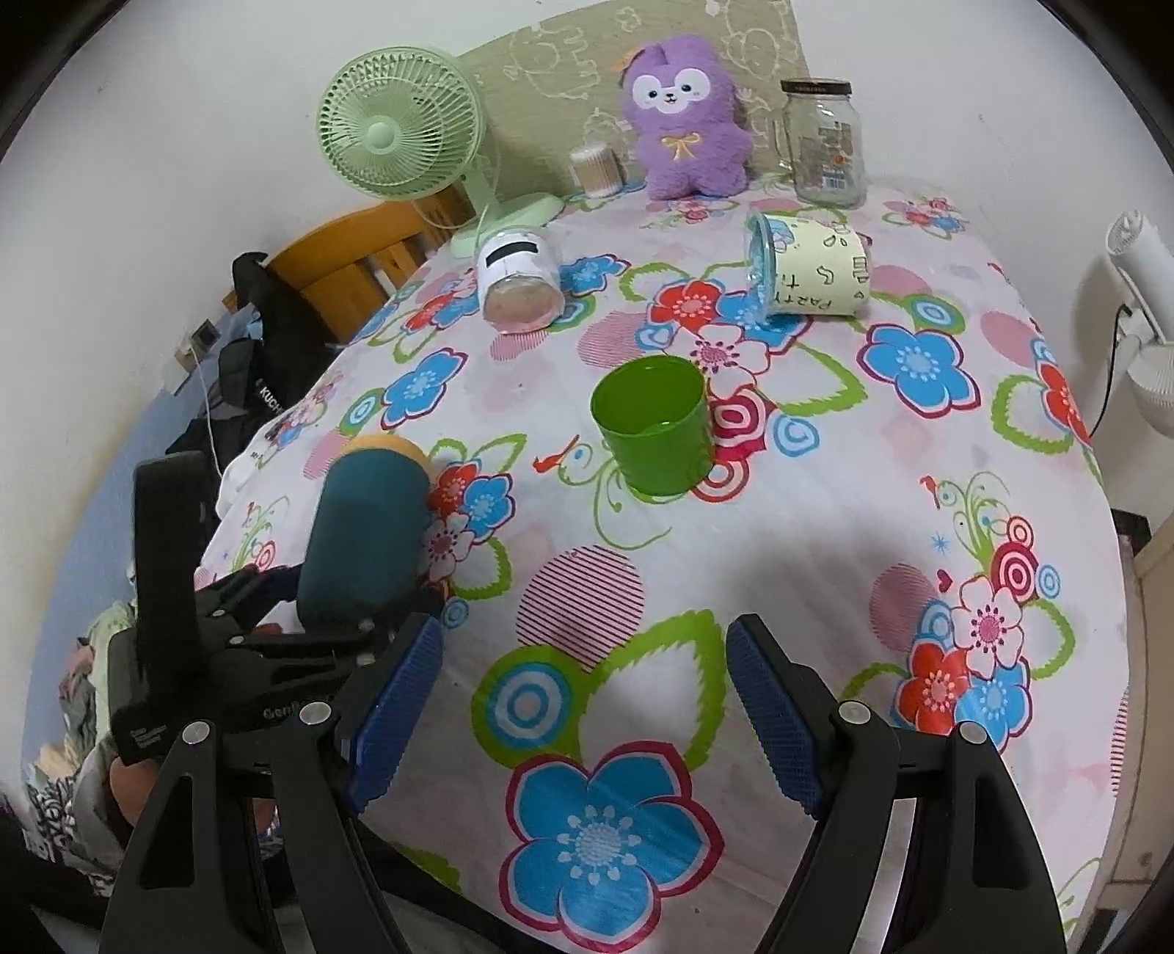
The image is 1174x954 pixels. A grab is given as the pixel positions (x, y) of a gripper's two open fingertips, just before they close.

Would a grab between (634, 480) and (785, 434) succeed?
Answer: No

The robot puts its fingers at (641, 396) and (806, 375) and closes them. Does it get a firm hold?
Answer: No

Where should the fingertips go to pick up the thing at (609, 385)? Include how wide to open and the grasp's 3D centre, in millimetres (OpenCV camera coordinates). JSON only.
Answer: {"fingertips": [[588, 457], [732, 415]], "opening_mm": 74, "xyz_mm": [37, -32, 215]}

